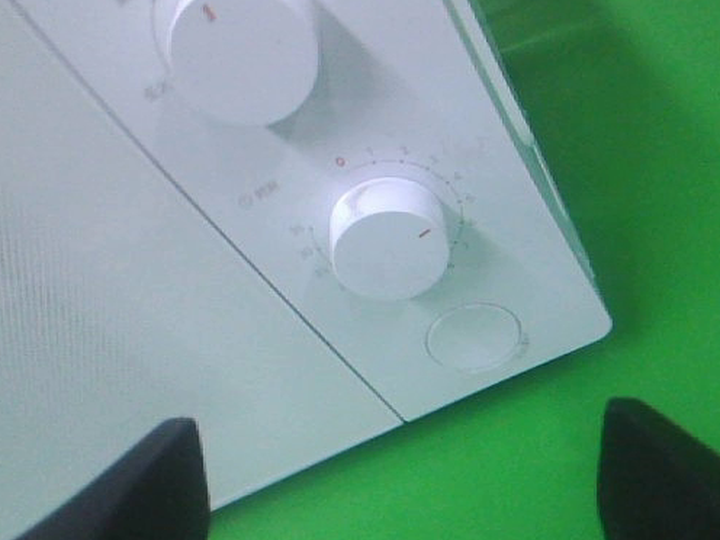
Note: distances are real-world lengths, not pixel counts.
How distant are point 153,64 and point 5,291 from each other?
0.096 m

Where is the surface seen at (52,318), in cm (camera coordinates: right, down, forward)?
(-10.2, 1.6, 24.7)

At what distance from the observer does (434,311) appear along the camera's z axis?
25.5 cm

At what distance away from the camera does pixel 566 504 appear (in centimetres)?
25.9

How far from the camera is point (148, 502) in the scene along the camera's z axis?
10.0 cm

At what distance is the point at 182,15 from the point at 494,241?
4.65 inches

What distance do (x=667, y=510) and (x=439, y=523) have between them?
0.649 feet

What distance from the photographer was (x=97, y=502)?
8.6 cm

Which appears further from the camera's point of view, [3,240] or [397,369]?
[397,369]

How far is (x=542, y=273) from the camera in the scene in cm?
24.9

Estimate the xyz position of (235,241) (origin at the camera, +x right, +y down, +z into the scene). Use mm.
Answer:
(-39, -9, 231)

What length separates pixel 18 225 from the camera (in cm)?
22.2

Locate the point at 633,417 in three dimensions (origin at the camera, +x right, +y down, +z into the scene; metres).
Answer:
(0.043, 0.023, 0.113)

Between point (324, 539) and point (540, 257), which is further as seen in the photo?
point (324, 539)

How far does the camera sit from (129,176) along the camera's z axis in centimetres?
21.4

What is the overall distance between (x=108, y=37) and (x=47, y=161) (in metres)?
0.044

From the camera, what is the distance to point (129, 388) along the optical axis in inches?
10.67

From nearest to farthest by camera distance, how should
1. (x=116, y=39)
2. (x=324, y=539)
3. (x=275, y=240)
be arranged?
1. (x=116, y=39)
2. (x=275, y=240)
3. (x=324, y=539)

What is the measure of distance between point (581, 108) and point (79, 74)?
0.298m

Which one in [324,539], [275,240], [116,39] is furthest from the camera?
[324,539]

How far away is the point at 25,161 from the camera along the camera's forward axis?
0.209m

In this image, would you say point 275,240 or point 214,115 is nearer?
point 214,115

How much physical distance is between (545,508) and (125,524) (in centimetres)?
20.3
